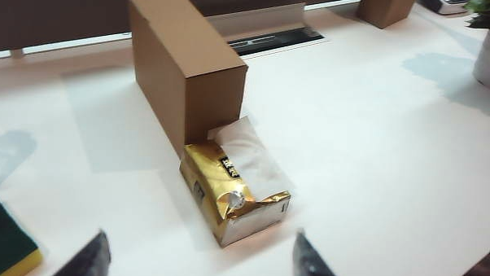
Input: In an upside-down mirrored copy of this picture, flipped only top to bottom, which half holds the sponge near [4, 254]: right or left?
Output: left
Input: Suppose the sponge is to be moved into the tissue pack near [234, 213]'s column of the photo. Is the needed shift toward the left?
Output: no
